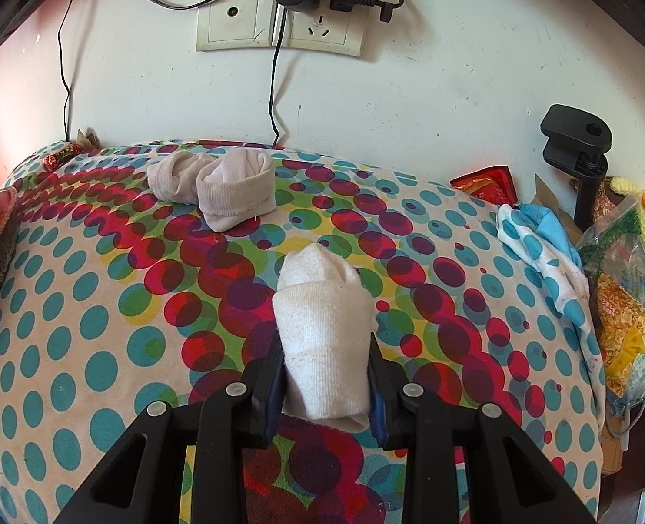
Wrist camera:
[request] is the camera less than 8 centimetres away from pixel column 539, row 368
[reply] no
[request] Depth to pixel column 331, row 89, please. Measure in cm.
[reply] 23 centimetres
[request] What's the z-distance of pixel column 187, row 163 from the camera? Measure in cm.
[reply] 18 centimetres
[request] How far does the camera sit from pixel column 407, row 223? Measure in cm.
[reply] 21 centimetres
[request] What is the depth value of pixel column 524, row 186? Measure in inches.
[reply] 10 inches
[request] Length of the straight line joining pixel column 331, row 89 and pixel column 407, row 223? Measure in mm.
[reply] 152 millimetres
